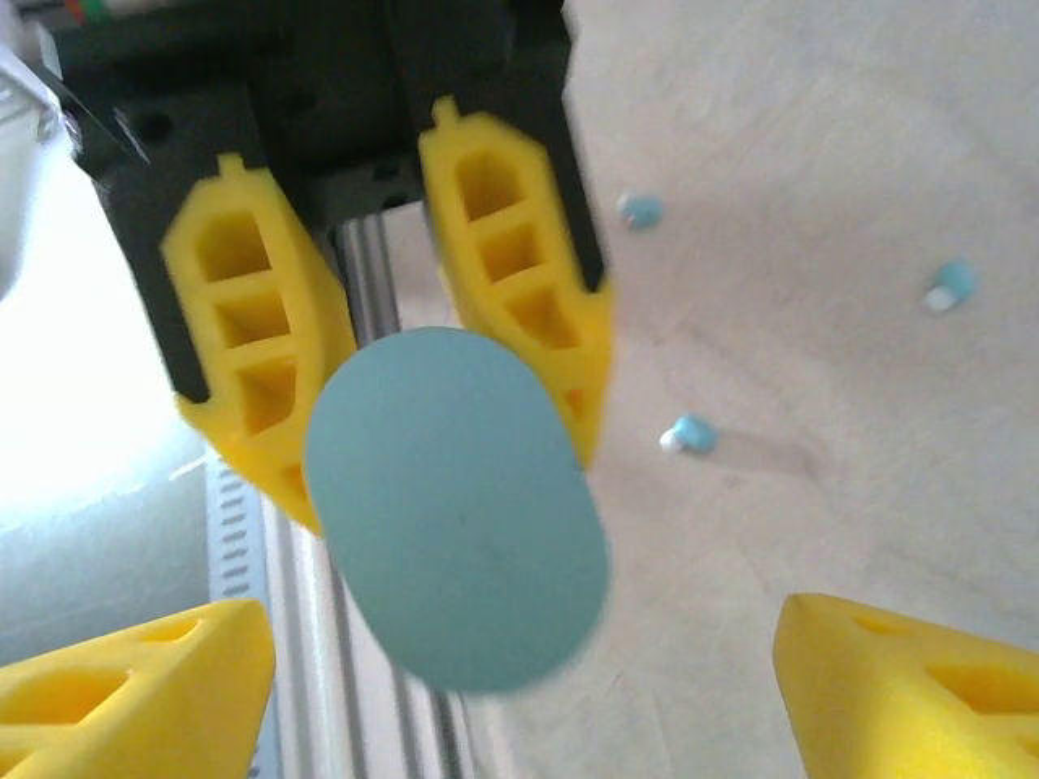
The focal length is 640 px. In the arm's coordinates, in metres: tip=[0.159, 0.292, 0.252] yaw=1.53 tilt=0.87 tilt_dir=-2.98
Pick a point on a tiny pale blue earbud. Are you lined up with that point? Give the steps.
Tiny pale blue earbud: pixel (953, 284)
Where the gripper would land if it went straight down: (527, 632)
Gap right in the picture ≈ 0.175 m
Gap up in the picture ≈ 0.167 m
Picture right, in the arm's axes = (cos(yaw), sin(yaw)) = (cos(1.53), sin(1.53)) = (0.041, 0.999)
Picture up, in the arm's axes = (-sin(yaw), cos(yaw)) = (-0.999, 0.041)
Move = gap right * picture right + gap up * picture up = 0.175 * (0.041, 0.999) + 0.167 * (-0.999, 0.041) = (-0.160, 0.182) m
Target = tip + move = (0.159, 0.292) + (-0.160, 0.182) = (-0.001, 0.474) m
Distance to move = sqrt((-0.160)^2 + 0.182^2) = 0.242 m
Lined up (within 0.02 m)? 0.242 >= 0.02, so no
